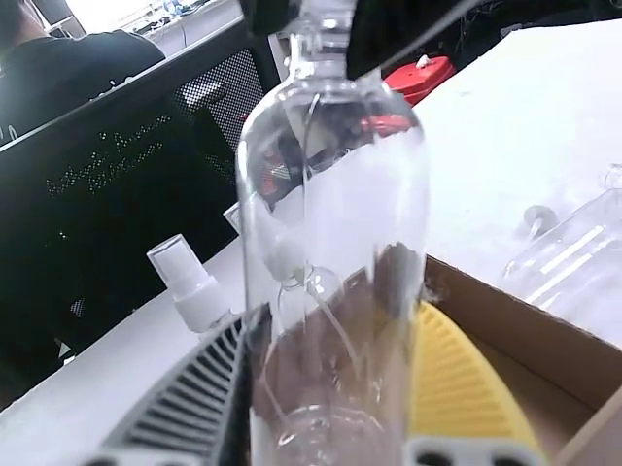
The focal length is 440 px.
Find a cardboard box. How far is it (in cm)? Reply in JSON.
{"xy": [562, 373], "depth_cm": 21.7}
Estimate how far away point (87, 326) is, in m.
0.609
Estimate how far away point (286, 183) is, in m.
0.095
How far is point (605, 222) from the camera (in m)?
0.314
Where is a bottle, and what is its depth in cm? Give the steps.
Position in the image: (199, 300)
Endpoints: (173, 295), (209, 275)
Size in the image = √((209 - 173)² + (295 - 275)²) = 41 px
Actual size ≈ 1.9 cm
Distance from the camera = focal length · actual size / size in the image = 440 · 1.9 / 41 = 20.4 cm
